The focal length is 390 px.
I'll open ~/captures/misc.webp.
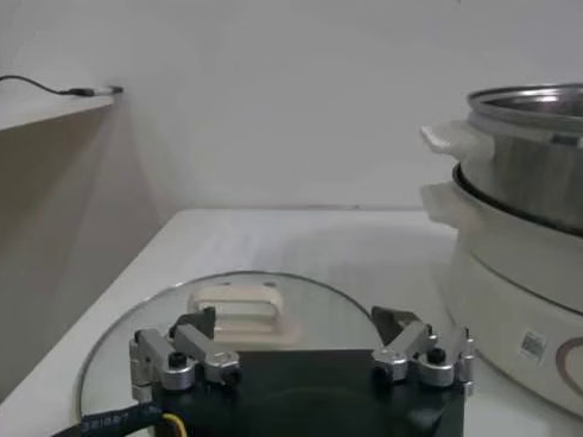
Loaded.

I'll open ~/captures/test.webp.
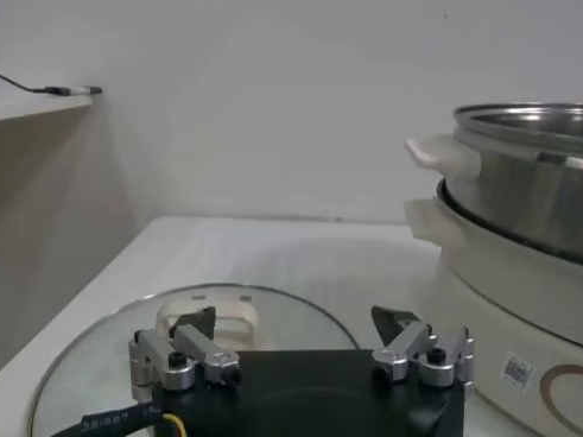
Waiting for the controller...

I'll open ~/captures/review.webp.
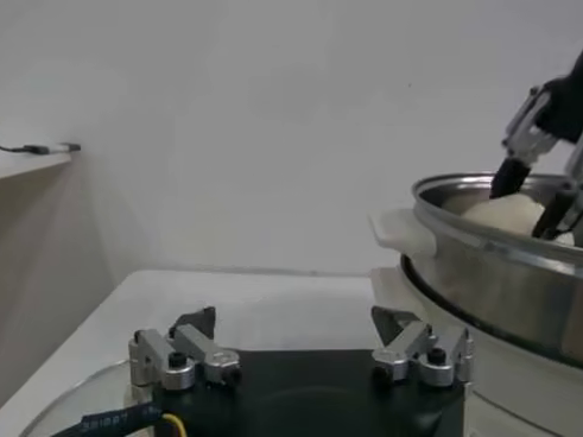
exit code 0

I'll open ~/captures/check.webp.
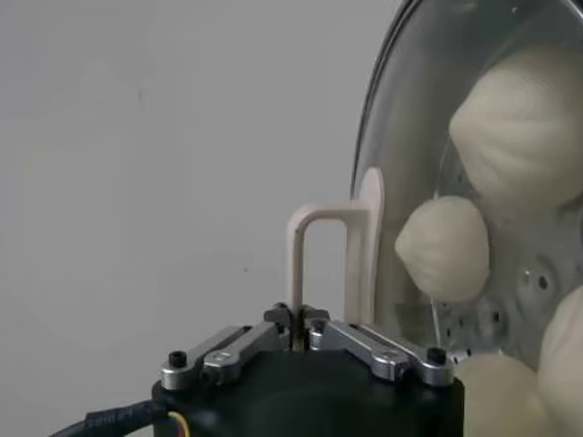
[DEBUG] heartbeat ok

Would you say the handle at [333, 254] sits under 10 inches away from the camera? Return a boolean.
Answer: False
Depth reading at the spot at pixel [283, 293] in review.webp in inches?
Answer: 25.0 inches
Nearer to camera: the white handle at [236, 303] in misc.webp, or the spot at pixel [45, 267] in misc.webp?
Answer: The white handle at [236, 303] in misc.webp
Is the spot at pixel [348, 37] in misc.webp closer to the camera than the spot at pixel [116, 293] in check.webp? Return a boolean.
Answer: False
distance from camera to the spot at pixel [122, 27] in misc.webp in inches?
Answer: 24.8 inches
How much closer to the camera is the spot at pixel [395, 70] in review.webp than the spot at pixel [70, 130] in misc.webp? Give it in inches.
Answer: 4.2 inches
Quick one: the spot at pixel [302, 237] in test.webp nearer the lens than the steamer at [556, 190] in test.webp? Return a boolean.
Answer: False
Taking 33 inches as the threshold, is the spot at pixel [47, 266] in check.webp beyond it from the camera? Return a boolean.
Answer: False
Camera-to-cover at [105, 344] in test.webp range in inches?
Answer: 15.0 inches
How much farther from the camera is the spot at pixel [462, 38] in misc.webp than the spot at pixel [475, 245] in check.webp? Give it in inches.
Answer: 12.9 inches
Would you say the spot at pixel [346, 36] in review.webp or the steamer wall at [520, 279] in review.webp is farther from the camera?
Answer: The spot at pixel [346, 36] in review.webp
